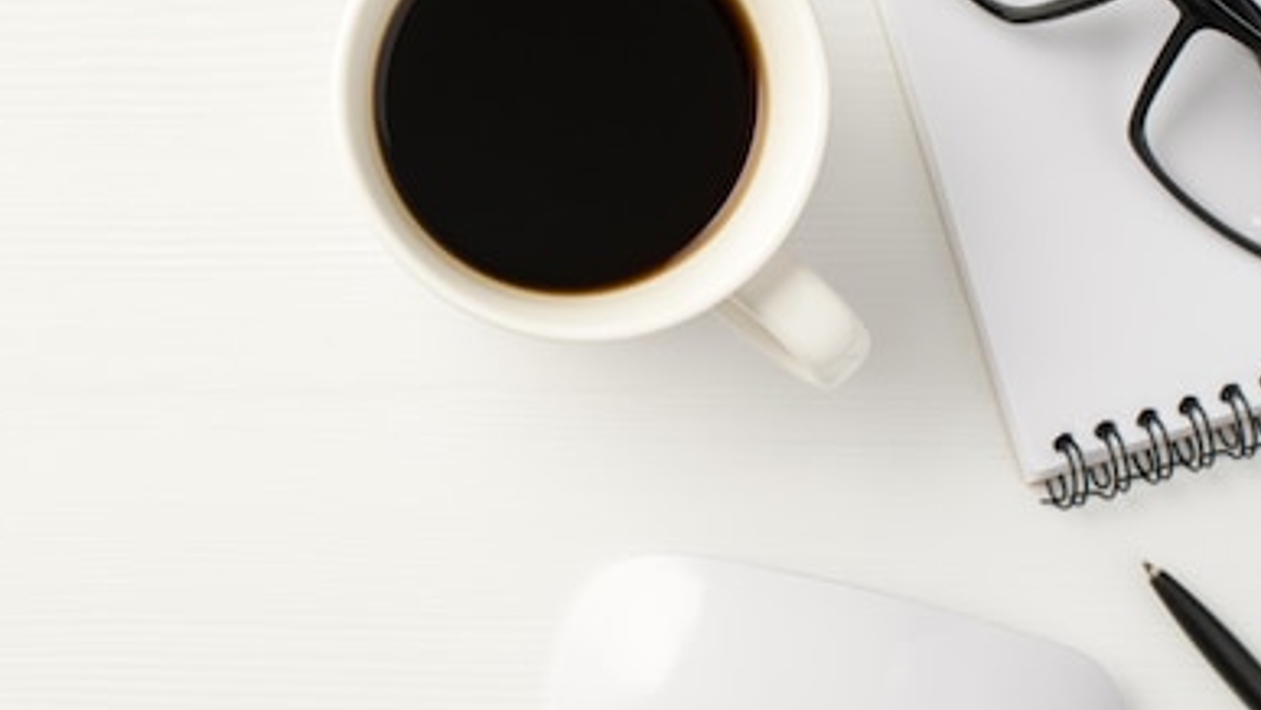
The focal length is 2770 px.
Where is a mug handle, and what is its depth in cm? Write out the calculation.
Pixel: (799, 324)
Edges: (744, 284), (858, 366)
Size in the image = sqrt((858 - 744)**2 + (366 - 284)**2) = 140 px
Real size ~ 2.5 cm
Distance from the camera = focal length * real size / size in the image = 2770 * 2.5 / 140 = 49.5 cm
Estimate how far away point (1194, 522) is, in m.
0.549
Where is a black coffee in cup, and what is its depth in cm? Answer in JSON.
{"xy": [568, 99], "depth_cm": 52.9}
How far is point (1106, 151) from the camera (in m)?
0.545
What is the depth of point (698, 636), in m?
0.534
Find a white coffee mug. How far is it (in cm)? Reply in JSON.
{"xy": [770, 164], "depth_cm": 50.9}
